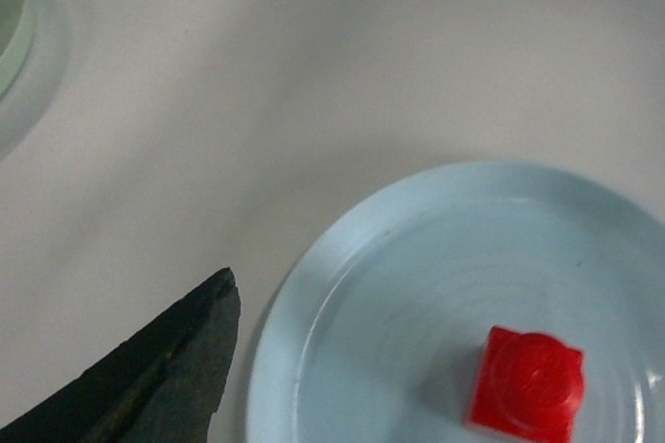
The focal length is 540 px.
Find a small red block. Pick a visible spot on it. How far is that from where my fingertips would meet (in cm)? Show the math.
Where the fingertips would meet: pixel (462, 287), depth ≈ 10.1 cm
Small red block: pixel (527, 387), depth ≈ 15.3 cm
Ahead = object depth - fingertip depth = 15.3 - 10.1 = 5.2 cm
Right of the fingertips ≈ 2.3 cm
Down from the fingertips ≈ 4.0 cm
Straight-line distance = √(ahead² + right² + down²) = √(5.2² + 2.3² + 4.0²) = 7.0 cm
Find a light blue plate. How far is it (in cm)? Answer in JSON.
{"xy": [420, 294], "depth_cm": 21.7}
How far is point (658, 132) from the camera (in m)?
0.262
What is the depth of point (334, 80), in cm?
27.9
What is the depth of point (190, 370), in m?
0.080
